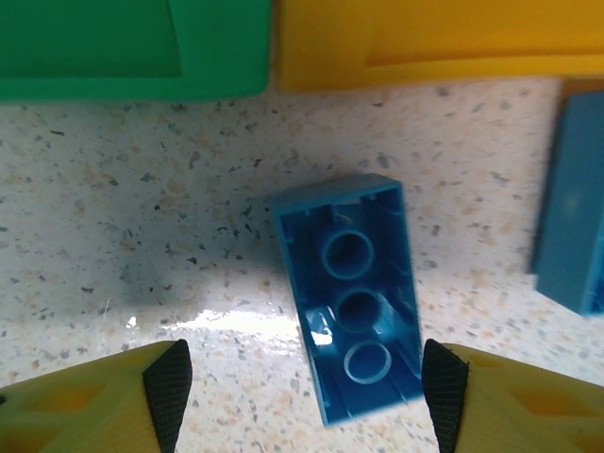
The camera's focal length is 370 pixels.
Which side of the fingers is the blue brick @ (347, 293) on, and how far over?
Answer:
11 mm to the right.
